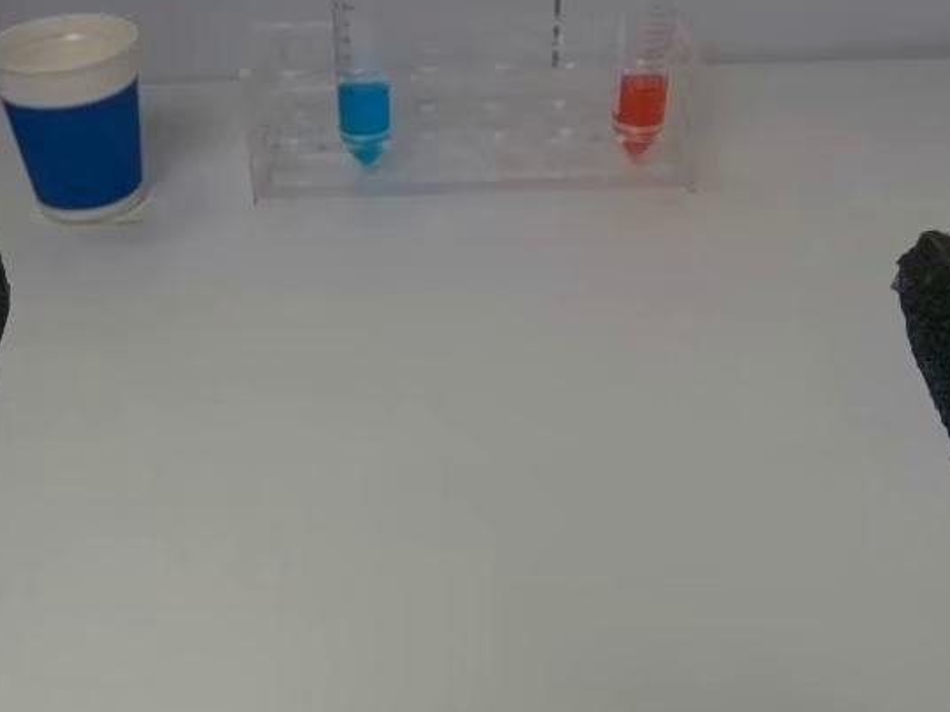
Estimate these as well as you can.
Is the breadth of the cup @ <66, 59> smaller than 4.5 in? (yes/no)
yes
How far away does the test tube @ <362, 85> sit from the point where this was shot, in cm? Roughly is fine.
61 cm
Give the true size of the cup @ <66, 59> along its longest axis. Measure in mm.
111 mm
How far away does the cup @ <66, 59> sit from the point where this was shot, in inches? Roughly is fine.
24 in
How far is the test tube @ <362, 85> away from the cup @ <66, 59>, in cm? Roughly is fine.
16 cm
